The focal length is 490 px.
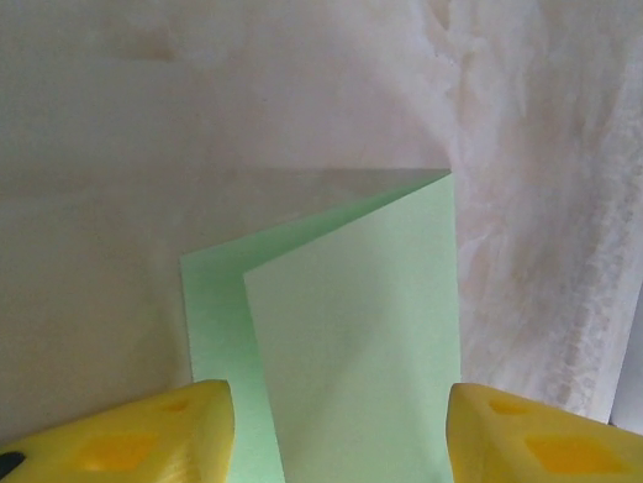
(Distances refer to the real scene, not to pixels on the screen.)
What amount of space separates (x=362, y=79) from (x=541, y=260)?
17.2cm

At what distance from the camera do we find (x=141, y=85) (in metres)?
0.073

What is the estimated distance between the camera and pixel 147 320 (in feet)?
0.274

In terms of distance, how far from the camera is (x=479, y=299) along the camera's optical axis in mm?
191

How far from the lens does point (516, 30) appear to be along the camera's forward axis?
0.164 m

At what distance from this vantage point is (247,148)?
9.1cm

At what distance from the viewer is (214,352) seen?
0.096 metres

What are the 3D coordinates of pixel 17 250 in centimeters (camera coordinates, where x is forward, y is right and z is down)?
(6.6, -4.1, 0.1)

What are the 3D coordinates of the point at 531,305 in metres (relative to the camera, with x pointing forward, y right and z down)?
(0.244, 0.107, 0.033)

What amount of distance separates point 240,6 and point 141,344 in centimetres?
6.0

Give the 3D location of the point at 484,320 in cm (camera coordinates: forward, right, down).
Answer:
(20.1, 6.8, 3.3)

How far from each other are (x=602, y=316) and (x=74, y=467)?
0.433 meters

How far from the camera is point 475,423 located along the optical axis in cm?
7.7

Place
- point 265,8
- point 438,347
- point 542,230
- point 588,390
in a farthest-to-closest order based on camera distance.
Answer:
point 588,390 → point 542,230 → point 438,347 → point 265,8

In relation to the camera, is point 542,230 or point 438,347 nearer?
point 438,347

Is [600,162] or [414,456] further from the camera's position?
[600,162]

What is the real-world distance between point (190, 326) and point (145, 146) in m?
0.034

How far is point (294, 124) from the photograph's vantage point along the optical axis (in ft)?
0.322

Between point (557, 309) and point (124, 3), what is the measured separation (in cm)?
28.4

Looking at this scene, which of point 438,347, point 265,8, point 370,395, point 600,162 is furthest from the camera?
point 600,162

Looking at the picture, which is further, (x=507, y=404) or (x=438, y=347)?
(x=438, y=347)

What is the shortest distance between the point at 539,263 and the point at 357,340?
15.1cm

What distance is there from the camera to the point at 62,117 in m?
0.067
